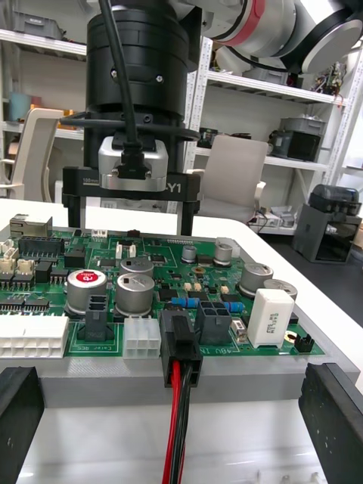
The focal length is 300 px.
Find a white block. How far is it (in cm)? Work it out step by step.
Location: (271, 317)
Edge pixels: (263, 346), (277, 289)
Apparent size = √((277 - 263)² + (346 - 289)²) = 59 px
True size ≈ 2.6 cm
Depth = focal length · true size / apparent size = 300 · 2.6 / 59 = 13.2 cm
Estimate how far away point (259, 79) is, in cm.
245.1
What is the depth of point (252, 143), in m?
2.050
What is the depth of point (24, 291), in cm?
15.2
